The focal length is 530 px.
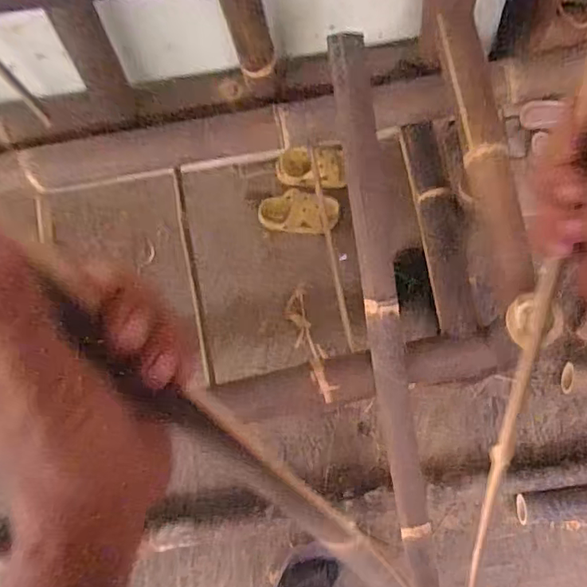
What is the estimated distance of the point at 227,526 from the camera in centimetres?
110.3

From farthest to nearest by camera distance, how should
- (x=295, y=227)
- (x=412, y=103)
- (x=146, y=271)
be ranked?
(x=295, y=227)
(x=146, y=271)
(x=412, y=103)

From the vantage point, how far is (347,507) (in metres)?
1.022

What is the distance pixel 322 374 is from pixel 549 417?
60.8 centimetres

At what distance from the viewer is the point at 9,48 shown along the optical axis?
962mm

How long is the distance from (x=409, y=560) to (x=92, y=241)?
0.796m

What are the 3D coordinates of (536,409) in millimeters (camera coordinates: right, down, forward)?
(554, 261, 1117)

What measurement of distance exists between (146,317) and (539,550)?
3.172ft

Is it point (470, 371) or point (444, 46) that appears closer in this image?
point (444, 46)

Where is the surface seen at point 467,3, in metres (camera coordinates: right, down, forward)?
(0.247, -0.391, 0.796)

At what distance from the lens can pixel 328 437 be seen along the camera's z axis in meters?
1.159

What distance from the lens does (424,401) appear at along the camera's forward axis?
1126mm

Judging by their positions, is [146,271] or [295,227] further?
[295,227]

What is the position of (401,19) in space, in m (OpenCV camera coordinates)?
(0.193, -0.448, 0.985)

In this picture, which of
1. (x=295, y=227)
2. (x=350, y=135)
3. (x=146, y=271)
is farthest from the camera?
(x=295, y=227)

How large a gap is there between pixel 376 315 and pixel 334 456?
0.483 meters

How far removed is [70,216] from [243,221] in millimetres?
419

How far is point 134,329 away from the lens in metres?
1.129

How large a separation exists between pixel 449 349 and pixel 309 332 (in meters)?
0.319

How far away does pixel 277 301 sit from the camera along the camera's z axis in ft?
4.049

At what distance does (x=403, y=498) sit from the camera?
835 mm

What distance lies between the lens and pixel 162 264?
1116mm

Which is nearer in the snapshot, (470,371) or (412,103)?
(412,103)
